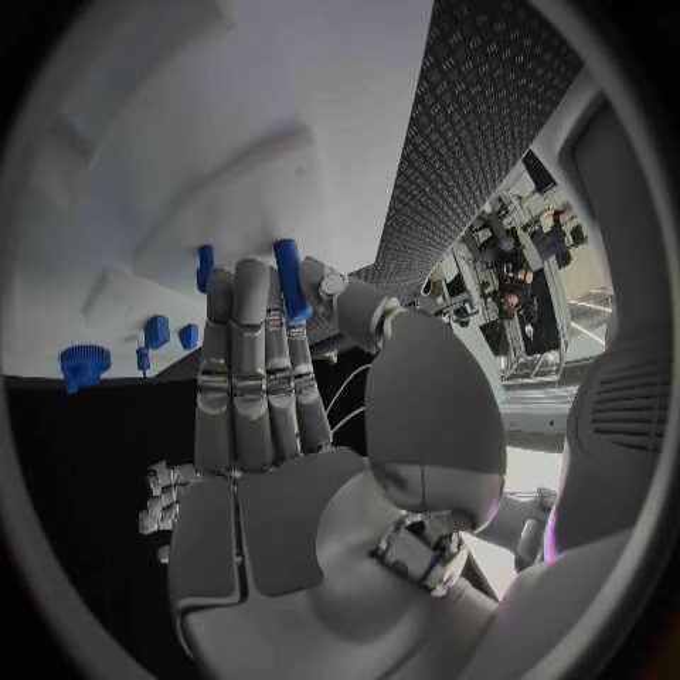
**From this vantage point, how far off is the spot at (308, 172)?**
8.4 centimeters or so.

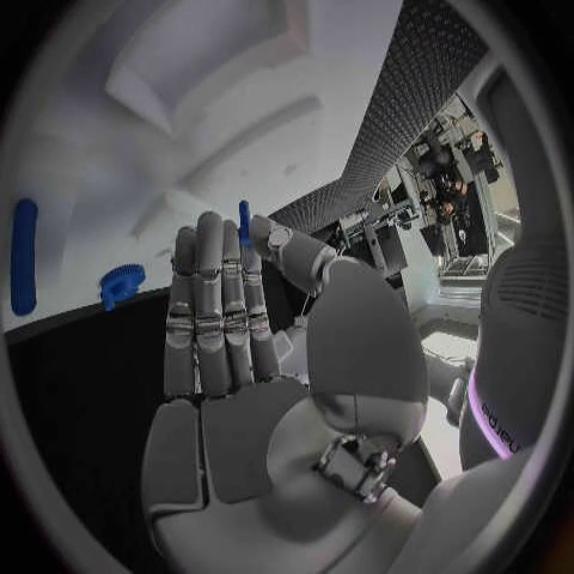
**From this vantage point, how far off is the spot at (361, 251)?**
120.5 centimeters or so.

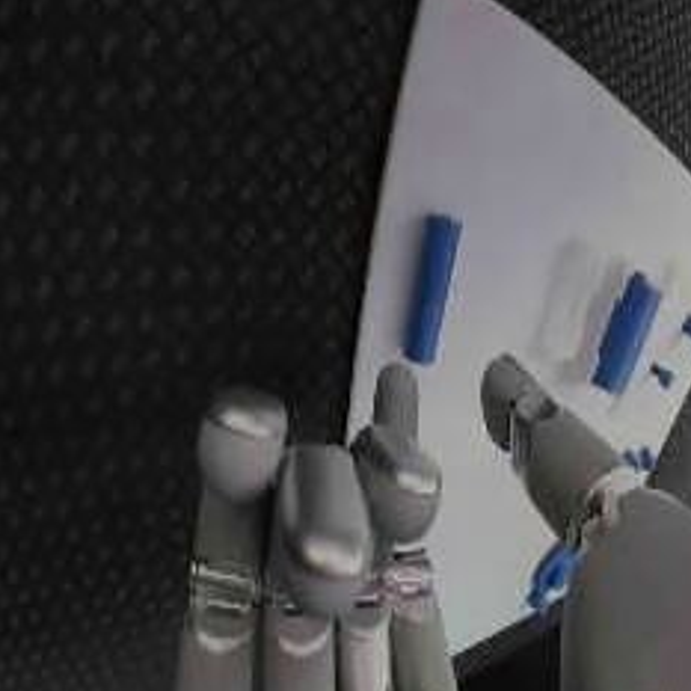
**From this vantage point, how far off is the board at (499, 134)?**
16.2 centimeters or so.

